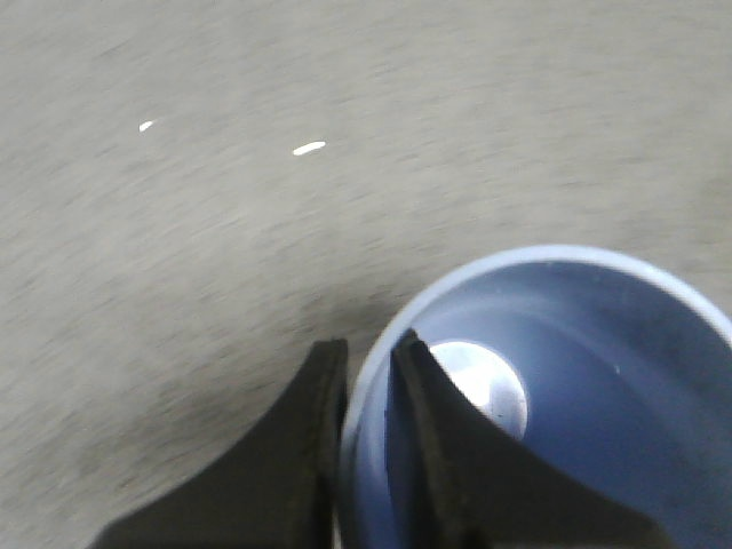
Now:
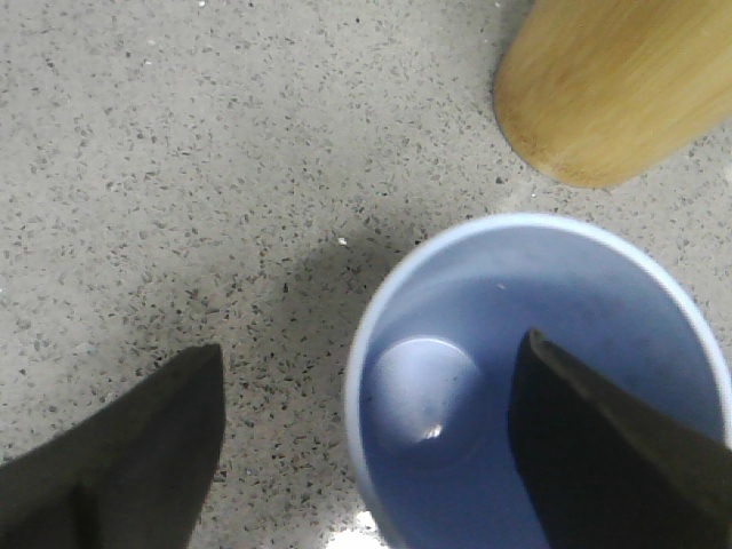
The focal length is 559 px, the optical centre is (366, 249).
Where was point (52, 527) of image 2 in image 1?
on the gripper
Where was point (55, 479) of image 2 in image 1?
on the gripper
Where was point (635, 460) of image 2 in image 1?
on the gripper
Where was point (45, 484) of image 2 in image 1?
on the gripper
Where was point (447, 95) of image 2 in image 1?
out of view
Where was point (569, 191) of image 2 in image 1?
out of view
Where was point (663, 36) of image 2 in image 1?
out of view
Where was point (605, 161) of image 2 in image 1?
out of view
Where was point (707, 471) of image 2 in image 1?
on the gripper
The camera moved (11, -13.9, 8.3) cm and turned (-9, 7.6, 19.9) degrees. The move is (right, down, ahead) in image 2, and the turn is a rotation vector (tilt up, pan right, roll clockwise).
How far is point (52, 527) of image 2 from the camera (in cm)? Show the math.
Match in image 1: it moves with the camera, so can't triangulate
Depth by eye ≈ 6.2 cm
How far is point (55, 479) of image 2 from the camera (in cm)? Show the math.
Match in image 1: it moves with the camera, so can't triangulate
Depth by eye ≈ 6.6 cm
